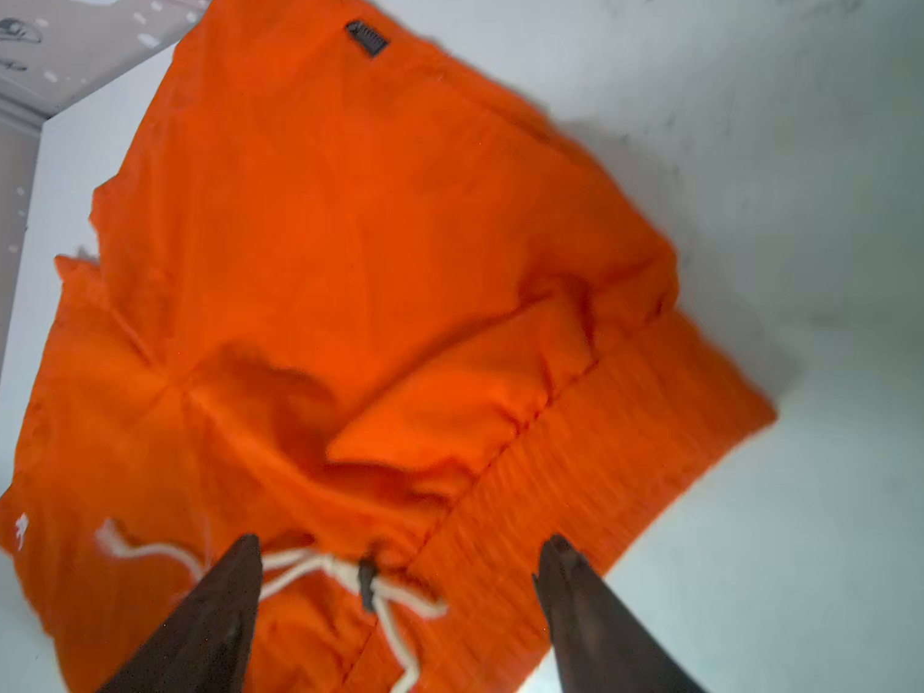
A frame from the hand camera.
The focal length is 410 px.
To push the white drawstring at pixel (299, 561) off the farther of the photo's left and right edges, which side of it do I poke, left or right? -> Left.
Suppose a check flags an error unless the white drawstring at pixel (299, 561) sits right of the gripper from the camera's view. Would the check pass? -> No.
